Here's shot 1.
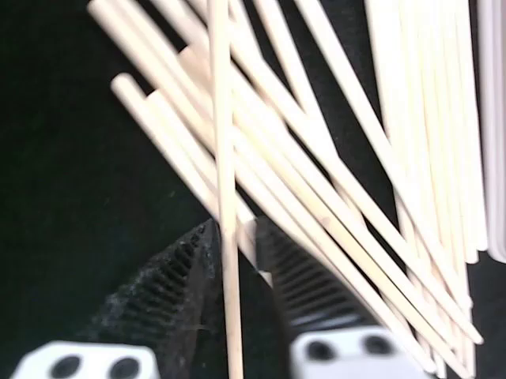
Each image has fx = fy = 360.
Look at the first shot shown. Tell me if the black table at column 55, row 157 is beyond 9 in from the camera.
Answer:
no
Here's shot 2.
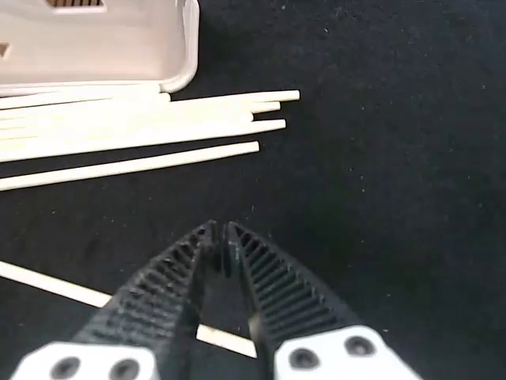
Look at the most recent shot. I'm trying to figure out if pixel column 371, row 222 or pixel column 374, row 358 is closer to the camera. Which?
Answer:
pixel column 374, row 358
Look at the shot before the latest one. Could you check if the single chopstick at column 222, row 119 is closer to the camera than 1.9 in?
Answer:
no
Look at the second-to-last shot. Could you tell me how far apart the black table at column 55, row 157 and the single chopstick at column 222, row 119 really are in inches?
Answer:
roughly 2.2 in
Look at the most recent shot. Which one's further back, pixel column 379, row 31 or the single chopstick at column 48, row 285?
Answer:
pixel column 379, row 31
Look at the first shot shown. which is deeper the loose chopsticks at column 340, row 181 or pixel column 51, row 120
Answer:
the loose chopsticks at column 340, row 181
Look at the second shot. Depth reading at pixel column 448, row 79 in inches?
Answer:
roughly 8.2 in
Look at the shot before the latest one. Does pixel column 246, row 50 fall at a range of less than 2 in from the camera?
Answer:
no
